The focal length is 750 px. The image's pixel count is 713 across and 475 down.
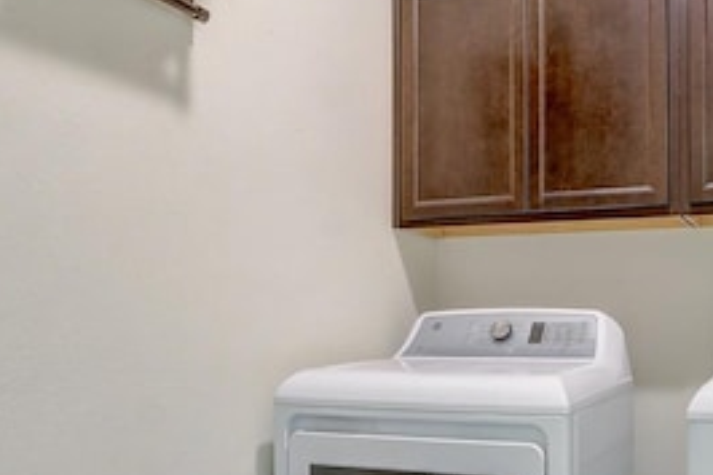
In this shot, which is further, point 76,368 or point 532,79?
point 532,79

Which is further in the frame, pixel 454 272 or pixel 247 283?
pixel 454 272

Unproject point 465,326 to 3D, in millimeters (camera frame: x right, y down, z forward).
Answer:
(330, 264, 2185)

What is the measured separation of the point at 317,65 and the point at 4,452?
1.24m

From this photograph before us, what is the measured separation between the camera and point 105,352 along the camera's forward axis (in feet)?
4.93

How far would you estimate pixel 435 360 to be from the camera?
201 cm

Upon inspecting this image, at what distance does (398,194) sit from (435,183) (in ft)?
0.44

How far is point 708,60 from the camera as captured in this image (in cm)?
193

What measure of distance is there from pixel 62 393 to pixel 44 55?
0.59 m

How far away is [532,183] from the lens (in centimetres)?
217

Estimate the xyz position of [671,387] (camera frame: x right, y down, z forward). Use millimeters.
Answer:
(1015, 481, 2245)

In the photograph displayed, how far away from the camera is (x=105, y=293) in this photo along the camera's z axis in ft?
4.97

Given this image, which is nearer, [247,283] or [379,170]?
[247,283]

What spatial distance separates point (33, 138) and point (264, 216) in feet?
1.96

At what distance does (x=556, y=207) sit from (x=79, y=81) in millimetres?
1250

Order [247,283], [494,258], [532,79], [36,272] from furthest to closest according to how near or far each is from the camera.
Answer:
1. [494,258]
2. [532,79]
3. [247,283]
4. [36,272]

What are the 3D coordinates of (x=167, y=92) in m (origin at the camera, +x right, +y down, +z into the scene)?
(-0.37, -0.29, 1.68)

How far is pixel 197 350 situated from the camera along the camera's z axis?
5.56 feet

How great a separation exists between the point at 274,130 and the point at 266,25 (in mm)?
251

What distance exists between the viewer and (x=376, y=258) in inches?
93.0

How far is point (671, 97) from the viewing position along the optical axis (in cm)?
198

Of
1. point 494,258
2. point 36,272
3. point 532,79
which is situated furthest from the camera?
point 494,258

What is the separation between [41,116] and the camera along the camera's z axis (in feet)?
4.73
